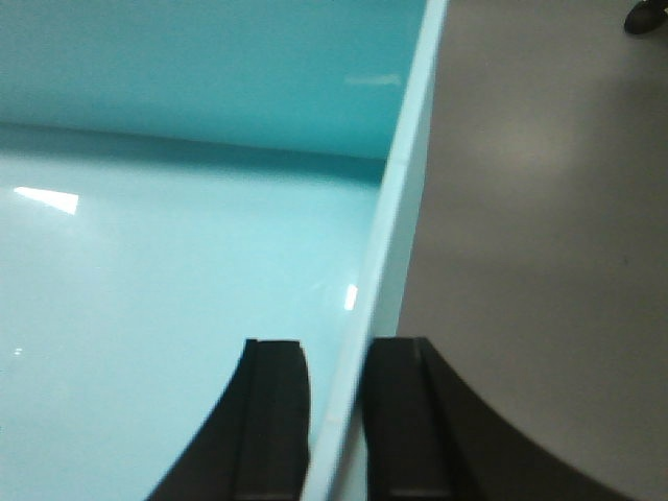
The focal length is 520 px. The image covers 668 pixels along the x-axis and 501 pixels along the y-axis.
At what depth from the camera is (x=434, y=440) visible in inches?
3.35

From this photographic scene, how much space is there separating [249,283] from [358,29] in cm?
11.0

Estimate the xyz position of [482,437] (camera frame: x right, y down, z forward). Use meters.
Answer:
(0.023, 0.031, 0.078)

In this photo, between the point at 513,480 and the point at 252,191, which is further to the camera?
the point at 252,191

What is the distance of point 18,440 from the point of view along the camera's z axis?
0.684 ft

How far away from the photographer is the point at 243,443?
8.1cm

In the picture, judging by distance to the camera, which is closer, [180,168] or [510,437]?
[510,437]

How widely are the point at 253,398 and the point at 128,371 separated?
142mm

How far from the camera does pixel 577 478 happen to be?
2.71 inches

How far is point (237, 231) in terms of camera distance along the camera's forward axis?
0.23m

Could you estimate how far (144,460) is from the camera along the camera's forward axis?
0.20m

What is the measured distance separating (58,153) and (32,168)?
0.043 feet

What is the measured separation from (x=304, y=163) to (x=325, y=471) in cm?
17.3

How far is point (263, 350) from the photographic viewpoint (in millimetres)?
106

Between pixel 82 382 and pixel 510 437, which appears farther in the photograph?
pixel 82 382

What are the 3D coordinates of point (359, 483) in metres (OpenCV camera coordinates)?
(0.006, 0.056, 0.115)

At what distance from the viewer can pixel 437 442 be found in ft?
0.28

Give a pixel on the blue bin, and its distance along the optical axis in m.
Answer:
[158, 261], 0.221 m
